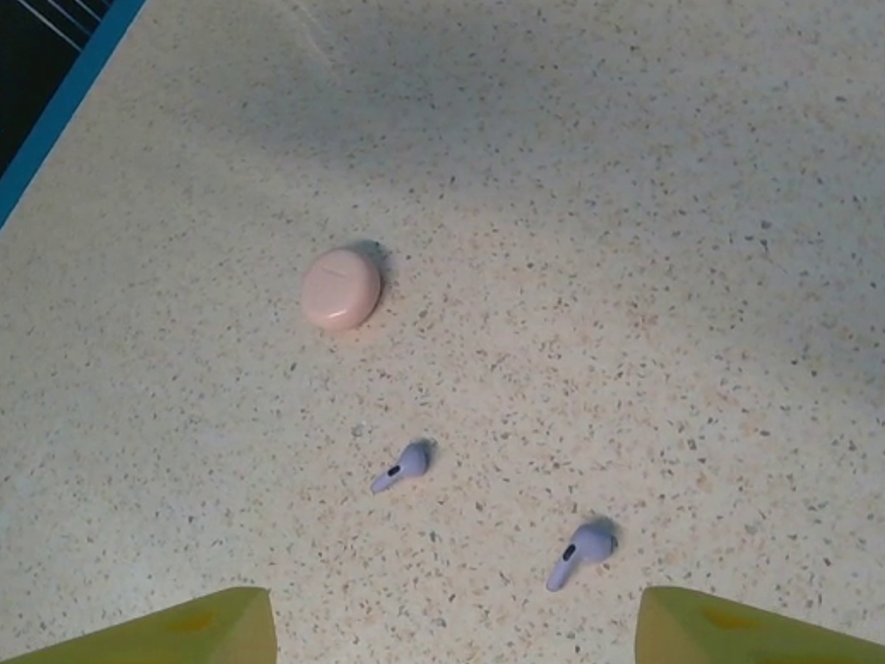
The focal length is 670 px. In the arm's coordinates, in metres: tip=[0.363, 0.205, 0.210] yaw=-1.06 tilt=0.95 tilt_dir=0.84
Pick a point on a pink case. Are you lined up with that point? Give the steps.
Pink case: at (343, 288)
Spot straight below the gripper: (661, 649)
Gap right in the picture: about -0.142 m
Gap up in the picture: about 0.185 m
Picture right, in the arm's axes = (cos(yaw), sin(yaw)) = (cos(-1.06), sin(-1.06)) = (0.489, -0.872)
Picture up, in the arm's axes = (-sin(yaw), cos(yaw)) = (0.872, 0.489)
Move = gap right * picture right + gap up * picture up = -0.142 * (0.489, -0.872) + 0.185 * (0.872, 0.489) = (0.092, 0.214) m
Goal = tip + move = (0.363, 0.205) + (0.092, 0.214) = (0.455, 0.419) m
Length of the move = sqrt(0.092^2 + 0.214^2) = 0.233 m
Lined up (within 0.02 m)? 0.233 >= 0.02, so no
